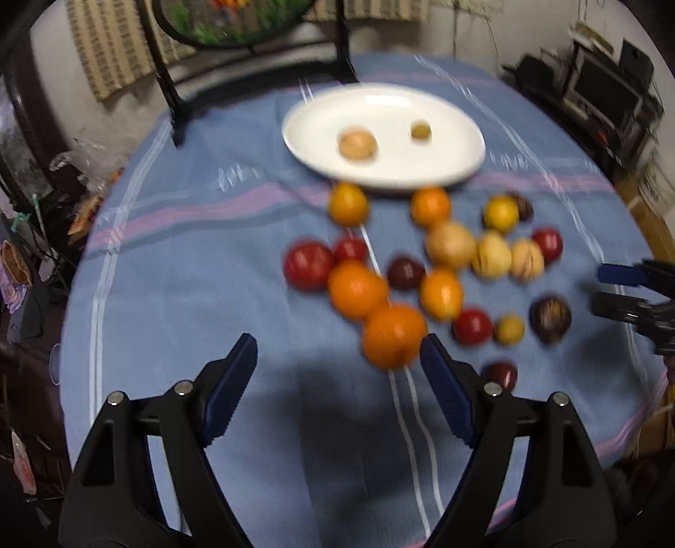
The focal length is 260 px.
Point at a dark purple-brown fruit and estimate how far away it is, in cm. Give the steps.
Pixel: (406, 272)
Endpoints: (397, 289), (412, 259)
Span in the image = √((412 − 397)² + (289 − 259)²) = 34 px
Actual span ≈ 2.7 cm
Depth = focal length × actual span / span in the image = 260 × 2.7 / 34 = 20.6 cm
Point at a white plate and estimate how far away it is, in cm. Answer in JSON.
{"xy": [404, 164], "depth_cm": 27.8}
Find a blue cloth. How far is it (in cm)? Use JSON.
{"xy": [333, 452], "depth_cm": 14.5}
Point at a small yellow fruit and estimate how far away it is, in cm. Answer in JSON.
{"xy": [500, 216], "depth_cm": 21.0}
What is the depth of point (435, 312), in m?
0.177
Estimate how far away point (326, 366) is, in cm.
18.0
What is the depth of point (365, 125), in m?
0.324
